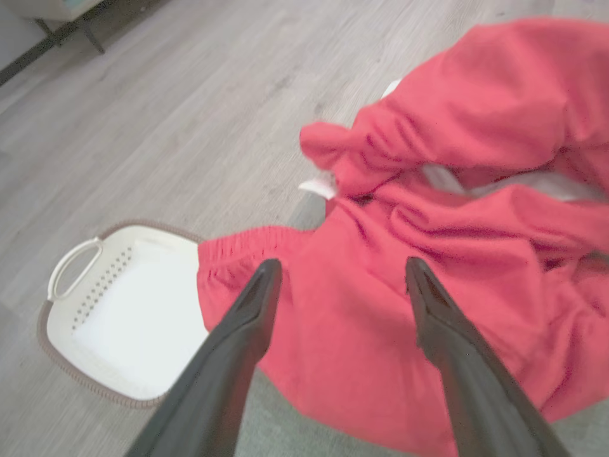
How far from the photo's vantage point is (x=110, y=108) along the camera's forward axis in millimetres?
1102

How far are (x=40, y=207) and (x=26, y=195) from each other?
0.097m

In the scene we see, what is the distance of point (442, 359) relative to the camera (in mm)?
71

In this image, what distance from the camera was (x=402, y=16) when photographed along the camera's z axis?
3.302 feet

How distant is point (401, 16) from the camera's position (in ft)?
3.307

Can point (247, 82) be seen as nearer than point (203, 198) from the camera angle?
No

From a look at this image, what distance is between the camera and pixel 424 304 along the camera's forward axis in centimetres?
7.9

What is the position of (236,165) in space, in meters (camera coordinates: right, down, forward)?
(-0.172, -0.159, 0.825)

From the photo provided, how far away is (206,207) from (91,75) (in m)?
0.914

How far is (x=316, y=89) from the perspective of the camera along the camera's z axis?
35.88 inches

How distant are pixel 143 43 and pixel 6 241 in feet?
2.893

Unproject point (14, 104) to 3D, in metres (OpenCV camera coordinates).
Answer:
(-1.117, -0.479, 1.290)

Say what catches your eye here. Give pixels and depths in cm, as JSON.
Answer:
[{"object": "wood floor", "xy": [127, 127], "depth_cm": 102.1}]

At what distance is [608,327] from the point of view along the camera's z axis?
0.344ft

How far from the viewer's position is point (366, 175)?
0.175 metres

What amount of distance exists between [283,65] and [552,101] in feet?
3.297

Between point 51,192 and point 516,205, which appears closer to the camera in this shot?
point 516,205
